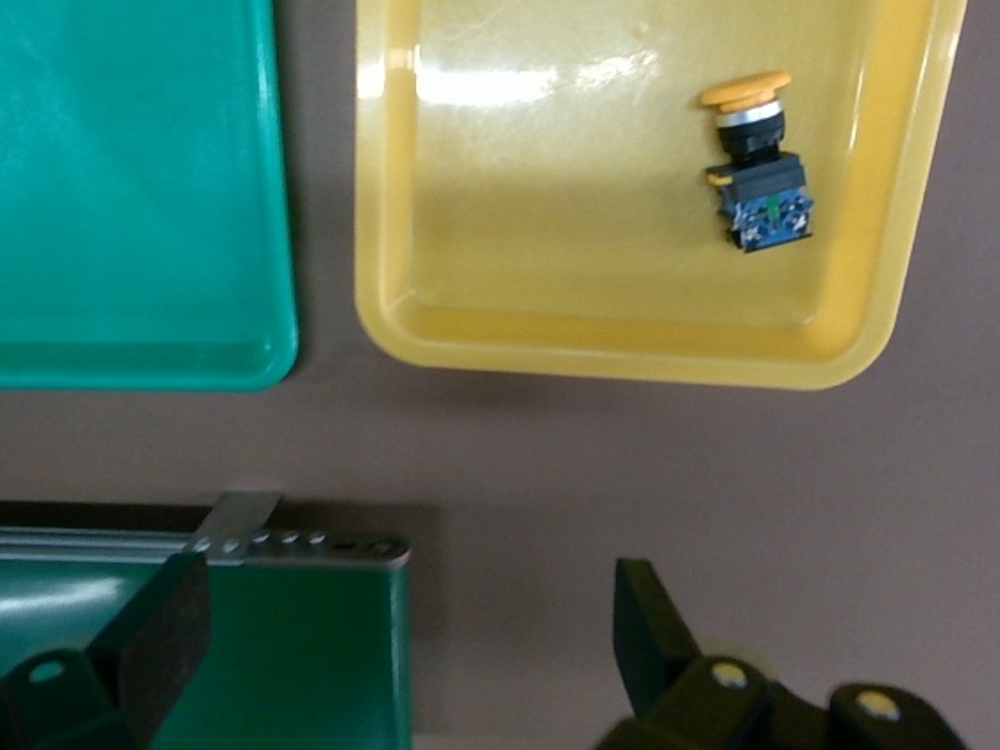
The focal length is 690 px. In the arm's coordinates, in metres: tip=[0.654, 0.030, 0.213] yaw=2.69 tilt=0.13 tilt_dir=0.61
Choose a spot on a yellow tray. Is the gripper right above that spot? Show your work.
Yellow tray: pixel (602, 286)
Where the gripper would land: (462, 356)
Gap right in the picture ~ 0.073 m
Gap up in the picture ~ 0.032 m
Picture right, in the arm's axes = (cos(yaw), sin(yaw)) = (cos(2.69), sin(2.69)) = (-0.900, 0.436)
Picture up, in the arm's axes = (-sin(yaw), cos(yaw)) = (-0.436, -0.900)
Move = gap right * picture right + gap up * picture up = 0.073 * (-0.900, 0.436) + 0.032 * (-0.436, -0.900) = (-0.080, 0.003) m
Target = tip + move = (0.654, 0.030) + (-0.080, 0.003) = (0.574, 0.033) m
Length of the move = sqrt((-0.080)**2 + 0.003**2) = 0.080 m
Lined up (within 0.02 m)? 0.080 >= 0.02, so no
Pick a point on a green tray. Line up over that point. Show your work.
Green tray: pixel (65, 127)
Where the gripper would land: (462, 356)
Gap right in the picture ~ -0.207 m
Gap up in the picture ~ 0.116 m
Picture right, in the arm's axes = (cos(yaw), sin(yaw)) = (cos(2.69), sin(2.69)) = (-0.900, 0.436)
Picture up, in the arm's axes = (-sin(yaw), cos(yaw)) = (-0.436, -0.900)
Move = gap right * picture right + gap up * picture up = -0.207 * (-0.900, 0.436) + 0.116 * (-0.436, -0.900) = (0.136, -0.195) m
Target = tip + move = (0.654, 0.030) + (0.136, -0.195) = (0.790, -0.165) m
Length of the move = sqrt(0.136**2 + (-0.195)**2) = 0.238 m
Already lined up (within 0.02 m)? 0.238 >= 0.02, so no
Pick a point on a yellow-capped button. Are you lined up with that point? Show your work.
Yellow-capped button: pixel (758, 161)
Where the gripper would land: (462, 356)
Gap right in the picture ~ 0.139 m
Gap up in the picture ~ 0.096 m
Picture right, in the arm's axes = (cos(yaw), sin(yaw)) = (cos(2.69), sin(2.69)) = (-0.900, 0.436)
Picture up, in the arm's axes = (-sin(yaw), cos(yaw)) = (-0.436, -0.900)
Move = gap right * picture right + gap up * picture up = 0.139 * (-0.900, 0.436) + 0.096 * (-0.436, -0.900) = (-0.167, -0.026) m
Target = tip + move = (0.654, 0.030) + (-0.167, -0.026) = (0.487, 0.004) m
Length of the move = sqrt((-0.167)**2 + (-0.026)**2) = 0.169 m
Lined up (within 0.02 m)? 0.169 >= 0.02, so no
